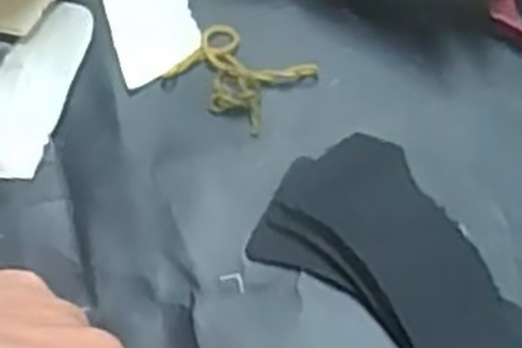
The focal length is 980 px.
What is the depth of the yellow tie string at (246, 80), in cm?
31.7
